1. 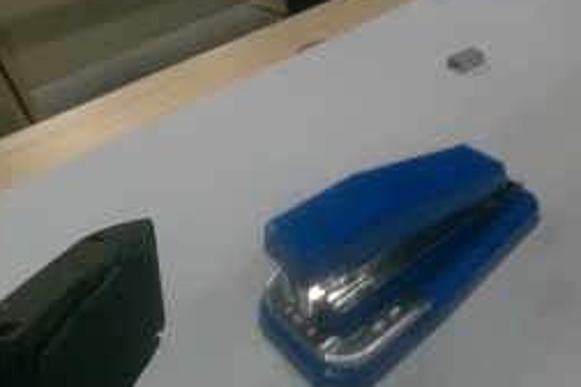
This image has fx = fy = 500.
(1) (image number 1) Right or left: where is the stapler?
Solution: right
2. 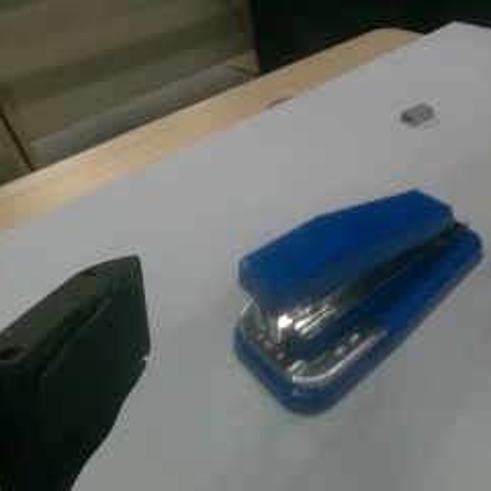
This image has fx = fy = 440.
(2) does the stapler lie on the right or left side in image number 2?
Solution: right
